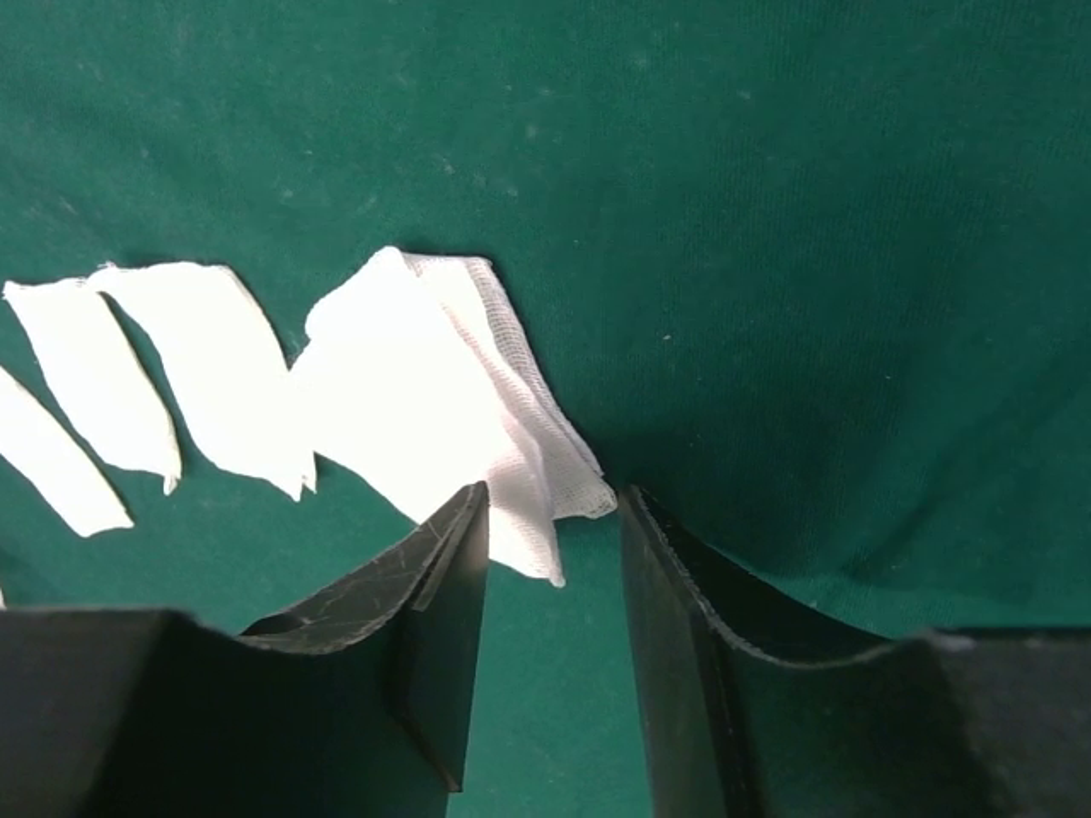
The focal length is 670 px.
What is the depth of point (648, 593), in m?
0.106
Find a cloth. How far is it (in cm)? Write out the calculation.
Pixel: (96, 379)
Endpoints: (44, 285), (148, 471)
Size in the image = sqrt((148 - 44)^2 + (471 - 285)^2) = 213 px
True size ≈ 6.5 cm
Distance from the camera = focal length * true size / size in the image = 670 * 6.5 / 213 = 20.4 cm
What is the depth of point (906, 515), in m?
0.123
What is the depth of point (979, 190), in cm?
9.2
